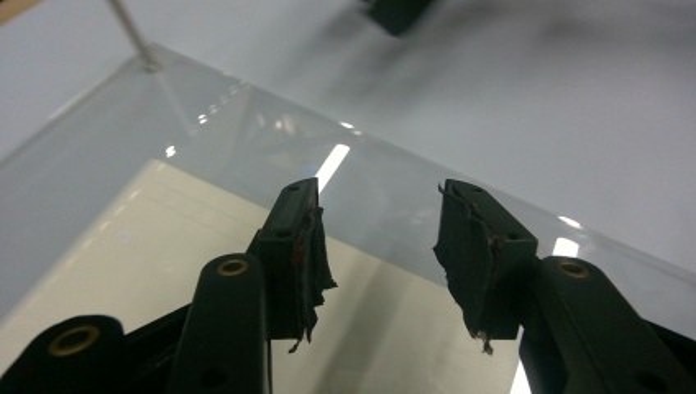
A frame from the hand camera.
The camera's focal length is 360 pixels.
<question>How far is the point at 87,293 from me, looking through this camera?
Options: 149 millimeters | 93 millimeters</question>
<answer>149 millimeters</answer>
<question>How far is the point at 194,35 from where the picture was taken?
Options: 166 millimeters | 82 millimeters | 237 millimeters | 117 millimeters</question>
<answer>237 millimeters</answer>
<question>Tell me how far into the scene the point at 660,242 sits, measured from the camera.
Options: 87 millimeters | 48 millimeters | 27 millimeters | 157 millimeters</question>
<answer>157 millimeters</answer>
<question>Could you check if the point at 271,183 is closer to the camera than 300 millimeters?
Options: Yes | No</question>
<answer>Yes</answer>
